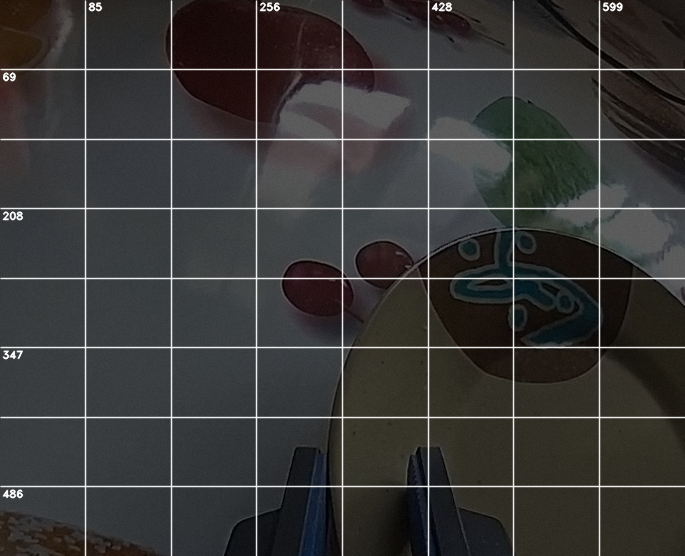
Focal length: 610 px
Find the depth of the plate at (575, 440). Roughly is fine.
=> Approx. 0.15 m
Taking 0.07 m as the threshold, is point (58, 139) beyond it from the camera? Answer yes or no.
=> Yes
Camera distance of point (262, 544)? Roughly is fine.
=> Approx. 0.09 m
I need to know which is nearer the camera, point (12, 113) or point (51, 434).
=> Point (51, 434)
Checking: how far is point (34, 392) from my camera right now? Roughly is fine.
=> Approx. 0.13 m
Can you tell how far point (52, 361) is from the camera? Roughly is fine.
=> Approx. 0.14 m
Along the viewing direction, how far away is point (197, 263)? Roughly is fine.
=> Approx. 0.17 m
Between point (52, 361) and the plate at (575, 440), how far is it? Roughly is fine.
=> Approx. 0.14 m
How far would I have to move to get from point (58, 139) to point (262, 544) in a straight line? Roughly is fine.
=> Approx. 0.14 m
